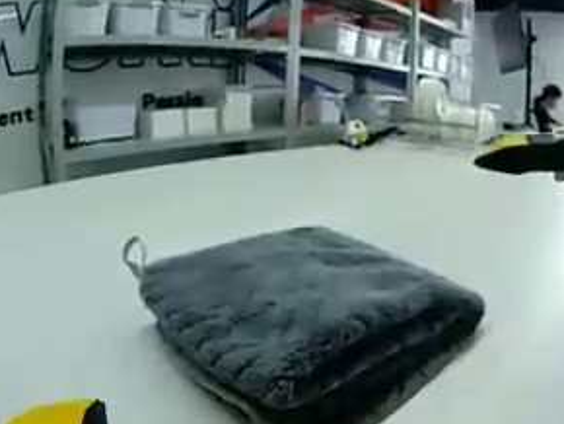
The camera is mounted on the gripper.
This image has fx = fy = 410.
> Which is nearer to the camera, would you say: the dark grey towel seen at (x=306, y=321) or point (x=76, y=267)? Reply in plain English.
Closer: the dark grey towel seen at (x=306, y=321)
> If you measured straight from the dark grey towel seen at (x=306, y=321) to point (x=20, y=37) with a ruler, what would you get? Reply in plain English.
approx 260.2 cm
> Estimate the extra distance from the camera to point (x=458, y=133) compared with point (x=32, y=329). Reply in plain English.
Around 97.6 cm deeper.
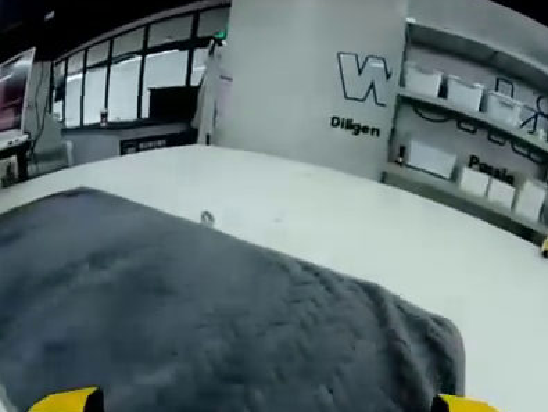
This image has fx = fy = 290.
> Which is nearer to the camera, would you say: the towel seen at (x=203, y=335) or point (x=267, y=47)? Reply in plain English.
Closer: the towel seen at (x=203, y=335)
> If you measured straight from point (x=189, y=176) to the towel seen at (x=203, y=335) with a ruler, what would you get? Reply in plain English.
approx 54.2 cm
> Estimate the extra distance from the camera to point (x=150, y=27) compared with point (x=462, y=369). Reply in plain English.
Around 351.6 cm deeper.
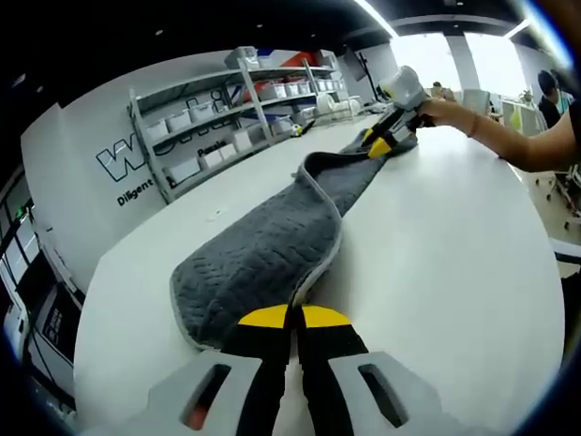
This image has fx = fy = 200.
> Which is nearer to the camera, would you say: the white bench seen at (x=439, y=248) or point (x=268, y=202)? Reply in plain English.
Closer: the white bench seen at (x=439, y=248)
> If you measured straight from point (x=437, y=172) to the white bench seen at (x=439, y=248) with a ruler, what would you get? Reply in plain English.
approx 19.8 cm
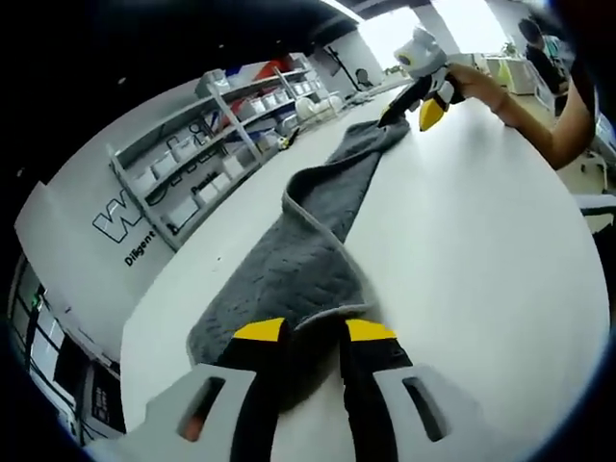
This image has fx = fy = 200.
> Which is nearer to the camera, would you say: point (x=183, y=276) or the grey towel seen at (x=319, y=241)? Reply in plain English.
Closer: the grey towel seen at (x=319, y=241)
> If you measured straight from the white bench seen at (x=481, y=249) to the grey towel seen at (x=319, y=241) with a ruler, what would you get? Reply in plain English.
approx 17.4 cm
